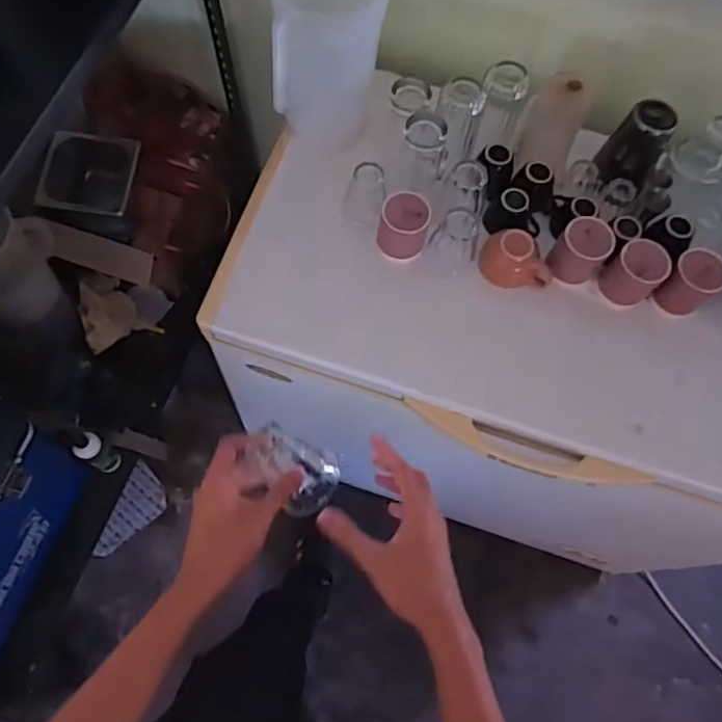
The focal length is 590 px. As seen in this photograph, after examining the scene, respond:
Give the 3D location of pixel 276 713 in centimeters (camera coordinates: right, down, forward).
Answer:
(-12.1, 50.4, 83.0)

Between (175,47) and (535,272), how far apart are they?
90.3cm

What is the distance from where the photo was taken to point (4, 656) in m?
1.030

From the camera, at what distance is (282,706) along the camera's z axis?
84.0 centimetres

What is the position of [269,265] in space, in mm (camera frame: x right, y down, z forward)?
(-140, -146, 903)

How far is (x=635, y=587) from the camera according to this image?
153.0cm

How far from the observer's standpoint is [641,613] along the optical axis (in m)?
1.447

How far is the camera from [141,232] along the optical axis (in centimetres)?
120.3

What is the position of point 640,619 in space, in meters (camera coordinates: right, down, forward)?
(0.680, 0.631, 1.442)

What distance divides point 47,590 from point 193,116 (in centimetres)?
102.7

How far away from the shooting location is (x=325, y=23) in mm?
809

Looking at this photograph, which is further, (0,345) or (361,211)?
(0,345)

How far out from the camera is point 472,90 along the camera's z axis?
834 mm

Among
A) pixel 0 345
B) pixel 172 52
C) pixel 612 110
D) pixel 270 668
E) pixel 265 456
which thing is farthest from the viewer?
pixel 172 52

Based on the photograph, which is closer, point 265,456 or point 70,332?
point 265,456

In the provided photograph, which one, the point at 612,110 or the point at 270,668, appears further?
the point at 612,110

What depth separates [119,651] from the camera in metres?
0.446

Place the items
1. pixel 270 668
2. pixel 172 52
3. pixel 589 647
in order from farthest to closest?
pixel 589 647, pixel 172 52, pixel 270 668

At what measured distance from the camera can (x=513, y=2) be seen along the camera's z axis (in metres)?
0.912

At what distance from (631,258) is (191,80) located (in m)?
0.998

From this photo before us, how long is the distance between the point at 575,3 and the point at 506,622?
1.320m

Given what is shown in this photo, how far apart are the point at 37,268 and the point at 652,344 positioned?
42.29 inches

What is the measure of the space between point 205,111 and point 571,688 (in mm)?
1574
